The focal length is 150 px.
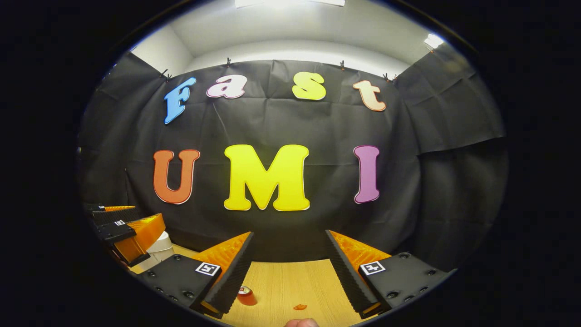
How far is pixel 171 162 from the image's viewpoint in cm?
52.8

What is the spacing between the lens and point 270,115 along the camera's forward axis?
64.3cm

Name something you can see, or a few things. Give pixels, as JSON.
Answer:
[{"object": "small orange scrap", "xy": [299, 307]}]

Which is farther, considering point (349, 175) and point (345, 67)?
point (345, 67)

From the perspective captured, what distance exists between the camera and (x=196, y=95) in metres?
0.596

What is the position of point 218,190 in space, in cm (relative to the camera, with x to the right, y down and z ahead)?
(-31.0, 10.3, 55.3)

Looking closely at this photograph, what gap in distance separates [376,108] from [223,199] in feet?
3.416

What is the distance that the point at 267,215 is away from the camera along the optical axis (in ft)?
1.841

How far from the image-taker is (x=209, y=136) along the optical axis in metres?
0.587

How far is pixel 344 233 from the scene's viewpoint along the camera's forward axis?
61.5 cm

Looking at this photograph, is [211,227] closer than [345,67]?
Yes

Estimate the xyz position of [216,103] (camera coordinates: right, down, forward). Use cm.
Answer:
(-39.2, -38.6, 61.3)

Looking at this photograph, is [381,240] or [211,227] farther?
[381,240]

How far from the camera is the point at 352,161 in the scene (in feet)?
2.085

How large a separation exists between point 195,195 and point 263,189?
317mm

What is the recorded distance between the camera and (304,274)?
0.512 meters

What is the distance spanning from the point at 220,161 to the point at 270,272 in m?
0.625

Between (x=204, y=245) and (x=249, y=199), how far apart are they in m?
0.407
